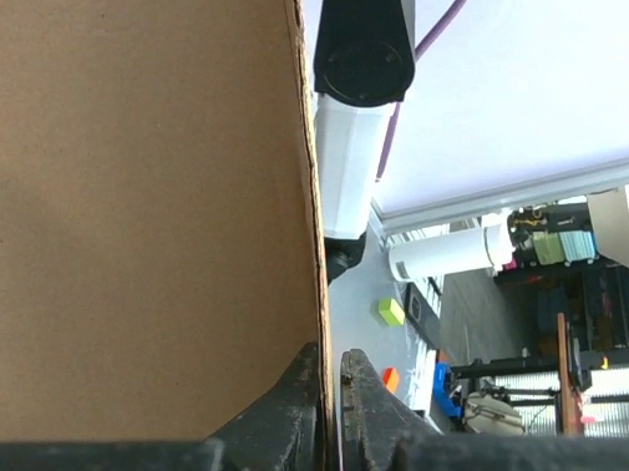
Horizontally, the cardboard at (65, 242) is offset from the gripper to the left.
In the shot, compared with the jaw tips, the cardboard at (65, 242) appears higher.
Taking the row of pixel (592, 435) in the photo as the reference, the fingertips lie above it.
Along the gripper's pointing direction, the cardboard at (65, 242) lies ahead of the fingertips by 0.6 centimetres.
